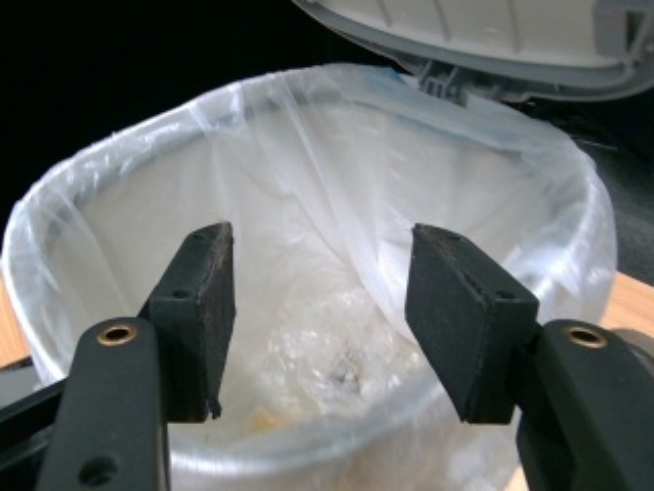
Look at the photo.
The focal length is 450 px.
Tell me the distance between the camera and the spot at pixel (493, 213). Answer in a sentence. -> I'd estimate 217 mm.
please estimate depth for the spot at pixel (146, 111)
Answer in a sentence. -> It's 1011 mm away.
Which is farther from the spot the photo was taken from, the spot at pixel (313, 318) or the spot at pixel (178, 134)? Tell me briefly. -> the spot at pixel (313, 318)
